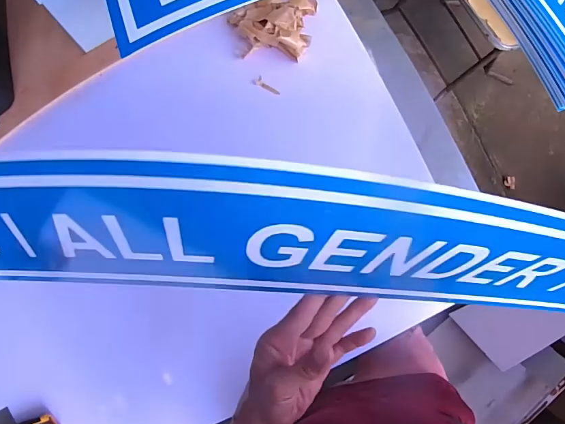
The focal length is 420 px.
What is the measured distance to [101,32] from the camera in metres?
0.59

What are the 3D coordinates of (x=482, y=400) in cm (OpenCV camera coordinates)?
(59.3, 56.1, 106.2)

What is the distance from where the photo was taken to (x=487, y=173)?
1.41m

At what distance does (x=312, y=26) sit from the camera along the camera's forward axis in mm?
646

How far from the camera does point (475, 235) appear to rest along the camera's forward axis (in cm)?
24.6

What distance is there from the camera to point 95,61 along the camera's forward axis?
2.145 ft

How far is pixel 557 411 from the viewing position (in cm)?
91.6

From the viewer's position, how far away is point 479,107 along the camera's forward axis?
1.42 meters

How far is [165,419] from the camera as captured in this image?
0.59m

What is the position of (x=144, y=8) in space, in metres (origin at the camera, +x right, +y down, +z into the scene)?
(-0.173, -0.246, 0.443)

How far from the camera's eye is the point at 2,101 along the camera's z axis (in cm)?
63.5
